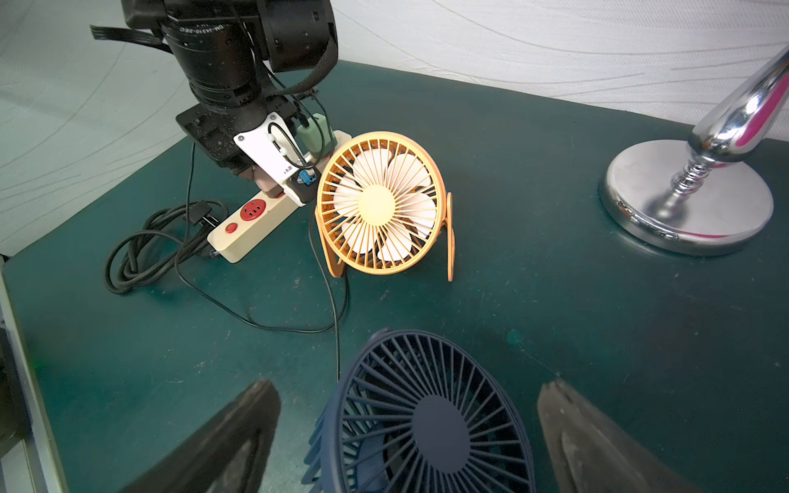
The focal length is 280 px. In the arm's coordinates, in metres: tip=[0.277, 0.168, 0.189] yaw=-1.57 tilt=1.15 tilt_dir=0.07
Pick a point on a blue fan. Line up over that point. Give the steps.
Blue fan: pixel (420, 427)
Where the gripper would land: (422, 431)
Offset right in the picture ≈ -0.001 m
Offset up in the picture ≈ 0.002 m
Picture right, in the arm's axes = (cos(yaw), sin(yaw)) = (cos(-1.57), sin(-1.57)) = (0.001, -1.000)
Picture up, in the arm's axes = (-sin(yaw), cos(yaw)) = (1.000, 0.001)
Move = offset right · picture right + offset up · picture up = -0.001 · (0.001, -1.000) + 0.002 · (1.000, 0.001) = (0.002, 0.001) m
Goal = tip + move = (0.277, 0.168) + (0.002, 0.001) = (0.279, 0.169) m
Distance to move = √(0.002² + 0.001²) = 0.002 m
Lined up before the move (within 0.02 m)? 0.002 < 0.02, so yes
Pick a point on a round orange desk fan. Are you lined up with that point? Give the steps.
Round orange desk fan: pixel (384, 201)
Where the gripper would land: (422, 431)
Offset right in the picture ≈ -0.032 m
Offset up in the picture ≈ 0.187 m
Picture right, in the arm's axes = (cos(yaw), sin(yaw)) = (cos(-1.57), sin(-1.57)) = (0.001, -1.000)
Picture up, in the arm's axes = (-sin(yaw), cos(yaw)) = (1.000, 0.001)
Move = offset right · picture right + offset up · picture up = -0.032 · (0.001, -1.000) + 0.187 · (1.000, 0.001) = (0.187, 0.032) m
Goal = tip + move = (0.277, 0.168) + (0.187, 0.032) = (0.464, 0.200) m
Distance to move = √(0.187² + 0.032²) = 0.190 m
Lined up (within 0.02 m)? 0.190 ≥ 0.02, so no
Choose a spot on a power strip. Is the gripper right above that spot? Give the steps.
Power strip: pixel (261, 214)
Where the gripper would land: (422, 431)
Offset right in the picture ≈ -0.224 m
Offset up in the picture ≈ 0.250 m
Picture right, in the arm's axes = (cos(yaw), sin(yaw)) = (cos(-1.57), sin(-1.57)) = (0.001, -1.000)
Picture up, in the arm's axes = (-sin(yaw), cos(yaw)) = (1.000, 0.001)
Move = offset right · picture right + offset up · picture up = -0.224 · (0.001, -1.000) + 0.250 · (1.000, 0.001) = (0.250, 0.224) m
Goal = tip + move = (0.277, 0.168) + (0.250, 0.224) = (0.527, 0.392) m
Distance to move = √(0.250² + 0.224²) = 0.336 m
Lined up (within 0.02 m)? 0.336 ≥ 0.02, so no
